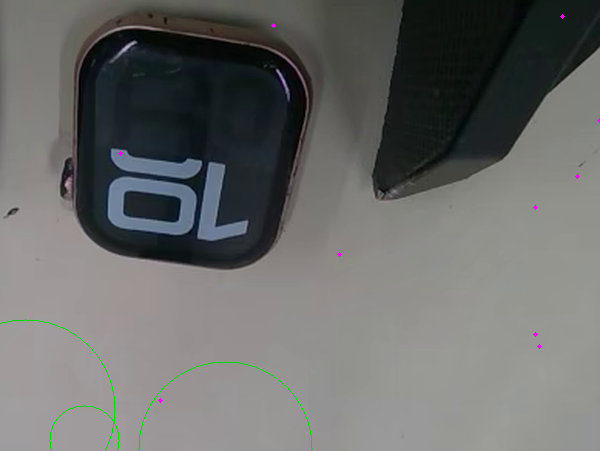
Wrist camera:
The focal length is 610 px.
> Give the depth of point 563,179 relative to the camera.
roughly 111 mm
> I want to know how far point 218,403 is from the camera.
roughly 137 mm
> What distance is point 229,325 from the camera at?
roughly 122 mm
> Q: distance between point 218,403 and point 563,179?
roughly 85 mm
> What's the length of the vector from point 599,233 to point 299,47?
roughly 66 mm
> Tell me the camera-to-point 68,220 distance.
roughly 109 mm
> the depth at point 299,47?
roughly 95 mm
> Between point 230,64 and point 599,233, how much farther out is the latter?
roughly 30 mm
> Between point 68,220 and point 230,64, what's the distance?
roughly 45 mm
